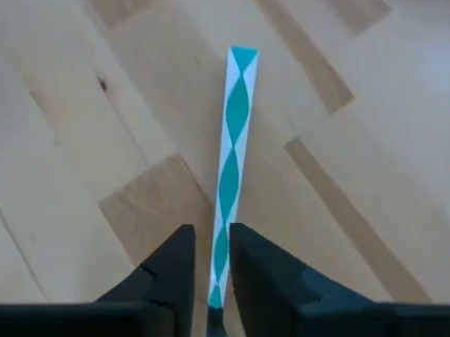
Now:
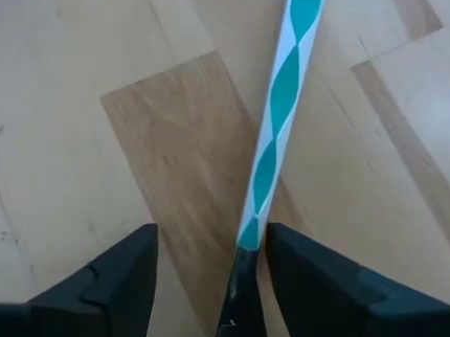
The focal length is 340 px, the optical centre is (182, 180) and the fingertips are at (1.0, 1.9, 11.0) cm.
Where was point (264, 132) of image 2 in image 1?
[217, 219]
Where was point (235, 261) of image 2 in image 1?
[209, 316]
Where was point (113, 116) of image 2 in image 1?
[109, 217]
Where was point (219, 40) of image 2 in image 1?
[179, 142]
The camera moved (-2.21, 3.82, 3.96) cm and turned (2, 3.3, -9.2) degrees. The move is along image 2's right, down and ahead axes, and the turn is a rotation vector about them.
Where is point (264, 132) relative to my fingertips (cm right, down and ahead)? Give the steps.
Match in image 1: (217, 219)
Lens distortion: small
Without the rotation = (217, 219) rotated by (-2, -3.3, 9.2) degrees = (190, 234)
Shift in y = 234 − 132 = 102 px
Pixels from centre = 234 − 180 = 54 px
Depth = (focal length × move down − pixels from centre × move ahead) ÷ shift = (340 × 3.82 − 54 × 3.96) ÷ 102 = (1298.8 − 213.84) ÷ 102 = 1084.96 ÷ 102 = 10.6 cm
Right of the camera = (x − centre x) × depth ÷ focal length = (264 − 182) × 10.6 ÷ 340 = 2.6 cm
Down from the camera = (y − centre y) × depth ÷ focal length = (132 − 180) × 10.6 ÷ 340 = -1.5 cm
Offset = (right, down, depth) − fingertips = (2.6, -1.5, 10.6) − (1.0, 1.9, 11.0) = (1.6, -3.4, -0.4) cm
Would closing now pinch that exact spot? no
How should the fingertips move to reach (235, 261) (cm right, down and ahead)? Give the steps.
Match in image 1: (209, 316)
Lens distortion: small
Without the rotation = (209, 316) rotated by (-2, -3.3, 9.2) degrees = (166, 331)
Shift in y = 331 − 261 = 70 px
Pixels from centre = 331 − 180 = 151 px
Depth = (focal length × move down − pixels from centre × move ahead) ÷ shift = (340 × 3.82 − 151 × 3.96) ÷ 70 = (1298.8 − 597.96) ÷ 70 = 700.84 ÷ 70 = 10.0 cm
Right of the camera = (x − centre x) × depth ÷ focal length = (235 − 182) × 10.0 ÷ 340 = 1.6 cm
Down from the camera = (y − centre y) × depth ÷ focal length = (261 − 180) × 10.0 ÷ 340 = 2.4 cm
Offset = (right, down, depth) − fingertips = (1.6, 2.4, 10.0) − (1.0, 1.9, 11.0) = (0.6, 0.5, -1.0) cm
Would closing now pinch that exact spot? yes
